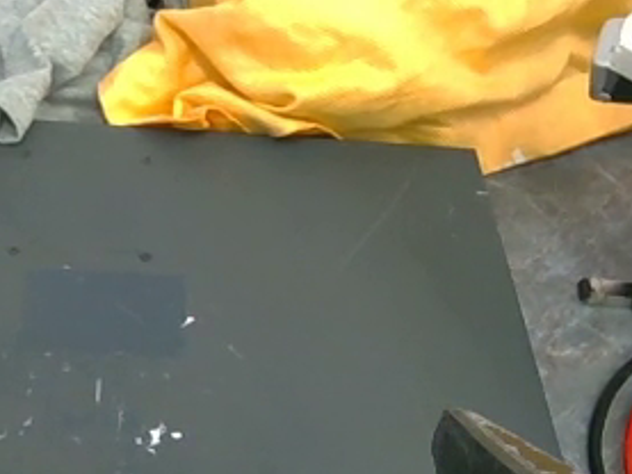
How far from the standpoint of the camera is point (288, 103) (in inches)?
20.54

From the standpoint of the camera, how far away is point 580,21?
0.604m

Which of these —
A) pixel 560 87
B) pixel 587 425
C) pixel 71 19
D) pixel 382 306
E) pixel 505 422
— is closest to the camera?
pixel 505 422

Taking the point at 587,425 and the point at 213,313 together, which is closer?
the point at 213,313

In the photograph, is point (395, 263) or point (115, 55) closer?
point (395, 263)

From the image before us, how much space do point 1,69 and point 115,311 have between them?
18.2cm

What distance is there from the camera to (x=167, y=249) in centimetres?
46.7

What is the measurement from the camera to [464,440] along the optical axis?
0.135 metres

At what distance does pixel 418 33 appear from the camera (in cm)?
53.4

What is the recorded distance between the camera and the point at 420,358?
45.4 cm

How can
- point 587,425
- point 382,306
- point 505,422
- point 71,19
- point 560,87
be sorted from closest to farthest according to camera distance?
point 505,422 → point 382,306 → point 587,425 → point 71,19 → point 560,87

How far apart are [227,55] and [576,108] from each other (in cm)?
25.7

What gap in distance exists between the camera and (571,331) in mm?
547

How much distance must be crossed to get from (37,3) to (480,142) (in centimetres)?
29.4

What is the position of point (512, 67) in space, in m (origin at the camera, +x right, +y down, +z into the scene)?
(0.120, -0.104, 0.589)

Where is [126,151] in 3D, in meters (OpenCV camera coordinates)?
(-0.109, -0.049, 0.509)

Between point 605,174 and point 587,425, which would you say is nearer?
point 587,425

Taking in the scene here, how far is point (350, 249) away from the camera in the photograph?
0.493 m

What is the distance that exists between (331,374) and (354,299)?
0.050m

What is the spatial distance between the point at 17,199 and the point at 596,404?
338 mm

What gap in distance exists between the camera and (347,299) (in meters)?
0.469

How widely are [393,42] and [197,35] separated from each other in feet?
0.366

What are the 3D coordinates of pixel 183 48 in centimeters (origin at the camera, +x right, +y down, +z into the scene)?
(-7.9, -11.1, 53.6)
